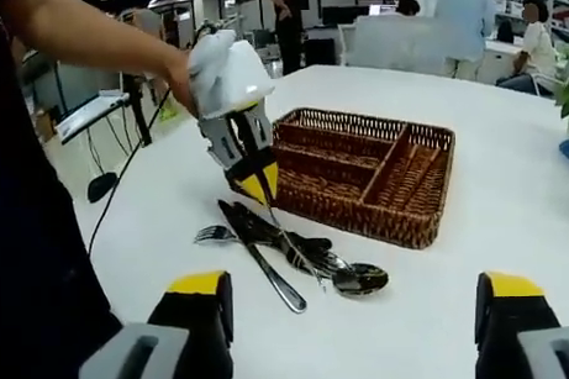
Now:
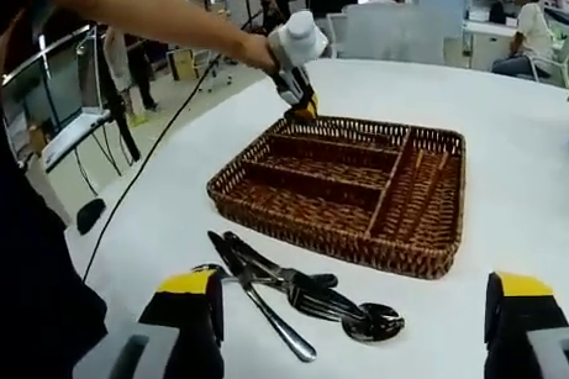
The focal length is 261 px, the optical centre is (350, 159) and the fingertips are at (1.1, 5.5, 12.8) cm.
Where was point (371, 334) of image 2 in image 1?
[358, 285]
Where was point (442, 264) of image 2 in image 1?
[426, 232]
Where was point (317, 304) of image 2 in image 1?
[312, 262]
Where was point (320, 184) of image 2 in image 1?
[322, 164]
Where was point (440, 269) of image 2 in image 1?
[423, 238]
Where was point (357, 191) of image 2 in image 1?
[354, 171]
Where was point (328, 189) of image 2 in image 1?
[329, 169]
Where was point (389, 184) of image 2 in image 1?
[383, 165]
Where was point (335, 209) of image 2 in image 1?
[334, 187]
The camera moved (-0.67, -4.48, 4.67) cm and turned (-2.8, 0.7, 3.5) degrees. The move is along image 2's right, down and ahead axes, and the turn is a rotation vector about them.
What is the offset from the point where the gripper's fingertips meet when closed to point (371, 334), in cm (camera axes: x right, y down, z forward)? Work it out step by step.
In image 1: (358, 285)
Lens distortion: too large to triangulate
Estimated depth ≈ 19.8 cm
Right of the camera ≈ 1.9 cm
Down from the camera ≈ 15.9 cm
Offset = (right, down, depth) - fingertips = (1.9, 15.9, 19.8) - (1.1, 5.5, 12.8) = (0.8, 10.4, 7.0) cm
Between the fingers? no
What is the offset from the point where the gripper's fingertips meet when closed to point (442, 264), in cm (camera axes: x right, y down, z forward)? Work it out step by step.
In image 1: (426, 232)
Lens distortion: too large to triangulate
Estimated depth ≈ 24.4 cm
Right of the camera ≈ 9.6 cm
Down from the camera ≈ 10.9 cm
Offset = (right, down, depth) - fingertips = (9.6, 10.9, 24.4) - (1.1, 5.5, 12.8) = (8.5, 5.4, 11.6) cm
Between the fingers? no
